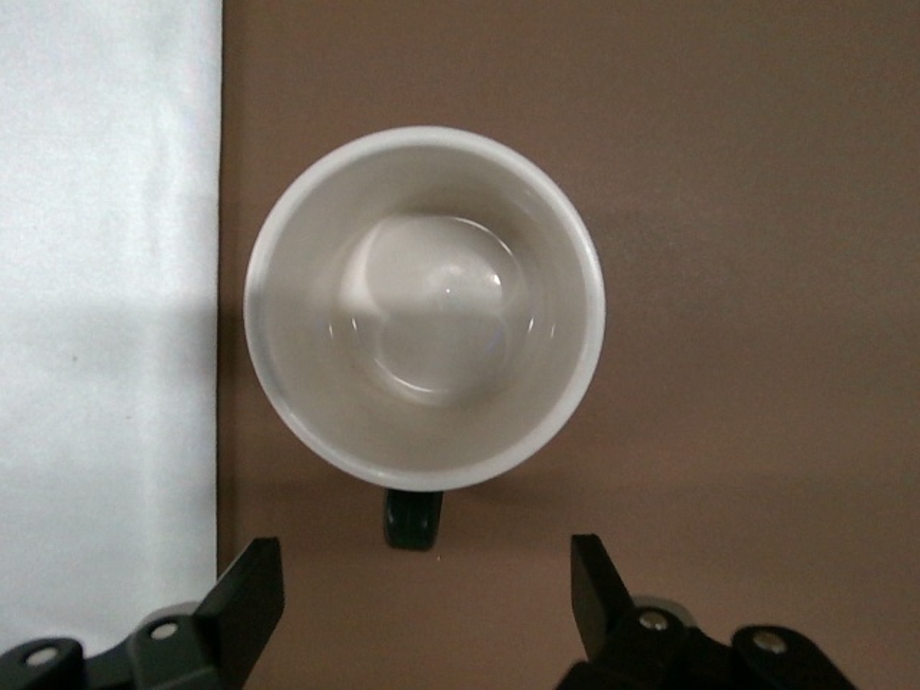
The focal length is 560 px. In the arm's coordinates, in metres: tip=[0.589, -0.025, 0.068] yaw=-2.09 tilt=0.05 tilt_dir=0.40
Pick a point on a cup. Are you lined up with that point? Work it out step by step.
Cup: pixel (423, 309)
Where the gripper would land: (433, 516)
Offset right in the picture ~ -0.007 m
Offset up in the picture ~ 0.070 m
Picture right, in the arm's axes = (cos(yaw), sin(yaw)) = (cos(-2.09), sin(-2.09)) = (-0.496, -0.868)
Picture up, in the arm's axes = (-sin(yaw), cos(yaw)) = (0.868, -0.496)
Move = offset right * picture right + offset up * picture up = -0.007 * (-0.496, -0.868) + 0.070 * (0.868, -0.496) = (0.064, -0.029) m
Target = tip + move = (0.589, -0.025) + (0.064, -0.029) = (0.653, -0.054) m
Length of the move = sqrt(0.064**2 + (-0.029)**2) = 0.070 m
Lined up (within 0.02 m)? 0.070 >= 0.02, so no
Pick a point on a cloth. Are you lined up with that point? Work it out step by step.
Cloth: pixel (109, 85)
Where the gripper would land: (433, 516)
Offset right in the picture ~ -0.132 m
Offset up in the picture ~ 0.162 m
Picture right, in the arm's axes = (cos(yaw), sin(yaw)) = (cos(-2.09), sin(-2.09)) = (-0.496, -0.868)
Picture up, in the arm's axes = (-sin(yaw), cos(yaw)) = (0.868, -0.496)
Move = offset right * picture right + offset up * picture up = -0.132 * (-0.496, -0.868) + 0.162 * (0.868, -0.496) = (0.206, 0.034) m
Target = tip + move = (0.589, -0.025) + (0.206, 0.034) = (0.795, 0.009) m
Length of the move = sqrt(0.206**2 + 0.034**2) = 0.209 m
Lined up (within 0.02 m)? 0.209 >= 0.02, so no
